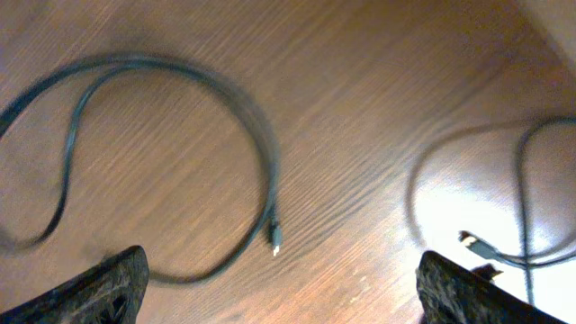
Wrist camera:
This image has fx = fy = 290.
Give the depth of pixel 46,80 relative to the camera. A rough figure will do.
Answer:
Pixel 46,80 has a depth from the camera of 0.26 m.
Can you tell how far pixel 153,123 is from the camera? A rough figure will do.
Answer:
The depth of pixel 153,123 is 0.26 m.
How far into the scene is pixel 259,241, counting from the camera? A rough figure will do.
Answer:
The distance between the camera and pixel 259,241 comes out to 0.28 m.
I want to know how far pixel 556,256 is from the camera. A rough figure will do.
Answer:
Pixel 556,256 is at a depth of 0.27 m.
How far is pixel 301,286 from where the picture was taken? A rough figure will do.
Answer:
Looking through the camera, pixel 301,286 is about 0.28 m away.
